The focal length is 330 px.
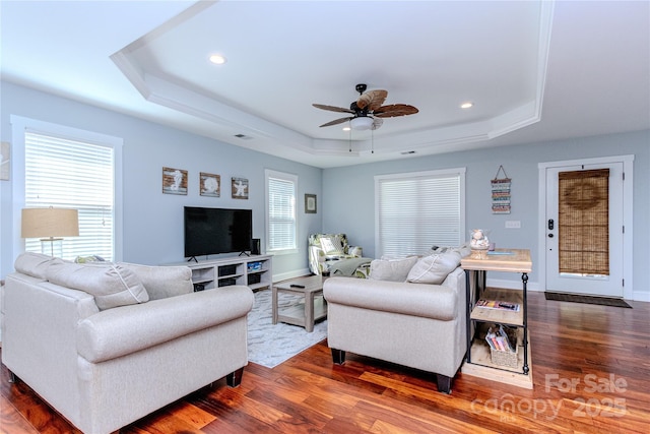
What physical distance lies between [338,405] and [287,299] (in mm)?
2519

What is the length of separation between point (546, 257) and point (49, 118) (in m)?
6.64

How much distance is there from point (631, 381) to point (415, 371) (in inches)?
57.6

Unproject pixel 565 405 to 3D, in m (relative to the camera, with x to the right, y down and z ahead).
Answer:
(1.47, 1.15, 2.02)

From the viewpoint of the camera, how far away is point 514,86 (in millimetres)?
3654

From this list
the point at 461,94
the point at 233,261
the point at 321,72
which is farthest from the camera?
the point at 233,261

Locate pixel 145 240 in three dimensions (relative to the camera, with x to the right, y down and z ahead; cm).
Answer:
(-224, 29, 412)

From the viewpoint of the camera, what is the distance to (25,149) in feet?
10.3

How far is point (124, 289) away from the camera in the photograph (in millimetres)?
1684

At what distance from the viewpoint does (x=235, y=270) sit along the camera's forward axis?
495 centimetres

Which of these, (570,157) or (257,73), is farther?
(570,157)

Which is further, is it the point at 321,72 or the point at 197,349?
the point at 321,72

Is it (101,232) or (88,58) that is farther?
(101,232)

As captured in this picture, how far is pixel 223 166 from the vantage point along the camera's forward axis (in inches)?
205

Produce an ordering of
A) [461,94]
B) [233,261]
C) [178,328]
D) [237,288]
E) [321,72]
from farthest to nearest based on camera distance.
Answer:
[233,261], [461,94], [321,72], [237,288], [178,328]

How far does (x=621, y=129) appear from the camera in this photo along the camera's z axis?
4.49 metres

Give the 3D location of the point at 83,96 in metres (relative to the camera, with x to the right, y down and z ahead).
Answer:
(-2.43, -1.22, 3.33)

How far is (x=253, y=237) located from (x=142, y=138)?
2343 millimetres

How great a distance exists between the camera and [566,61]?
2.57m

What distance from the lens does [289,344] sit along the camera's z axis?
3014mm

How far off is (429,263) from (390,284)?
0.99ft

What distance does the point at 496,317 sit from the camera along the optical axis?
94.5 inches

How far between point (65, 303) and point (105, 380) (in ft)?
1.42
